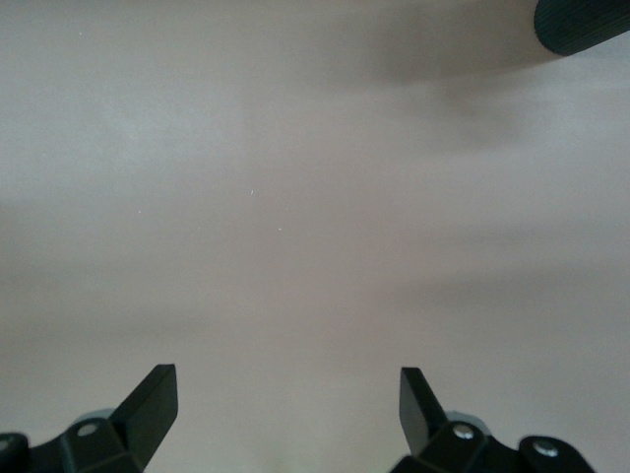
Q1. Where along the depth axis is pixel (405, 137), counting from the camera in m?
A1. 0.538 m

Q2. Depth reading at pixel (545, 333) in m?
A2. 0.590 m

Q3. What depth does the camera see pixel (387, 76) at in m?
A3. 0.523 m

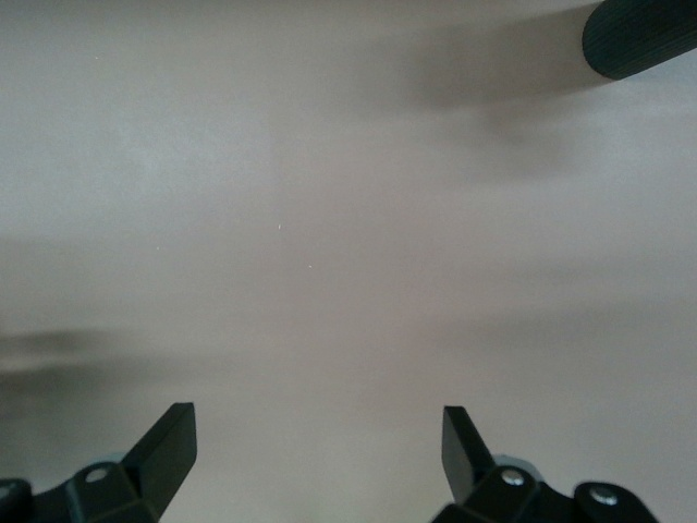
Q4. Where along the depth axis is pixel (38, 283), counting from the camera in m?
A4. 0.596 m

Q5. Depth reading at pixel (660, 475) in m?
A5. 0.617 m

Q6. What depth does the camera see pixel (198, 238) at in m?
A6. 0.578 m

